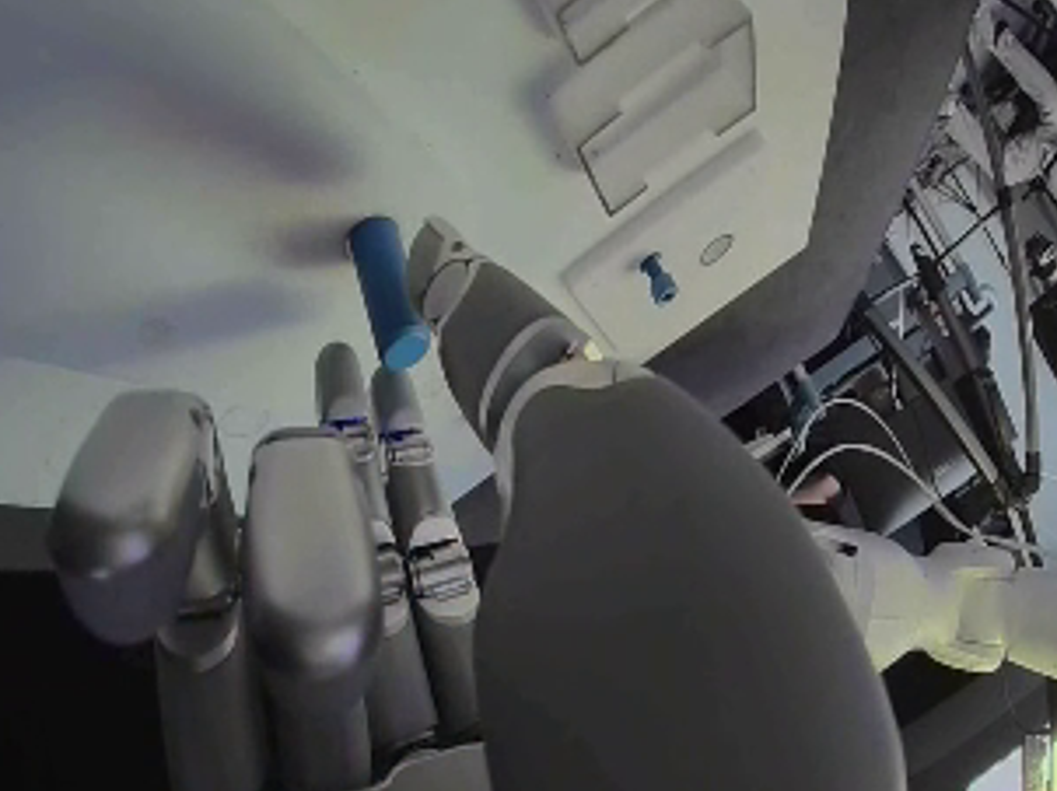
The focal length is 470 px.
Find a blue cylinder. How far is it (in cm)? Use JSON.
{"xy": [379, 257], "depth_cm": 13.2}
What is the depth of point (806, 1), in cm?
12.7
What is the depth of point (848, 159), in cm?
23.6
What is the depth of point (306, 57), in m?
0.092
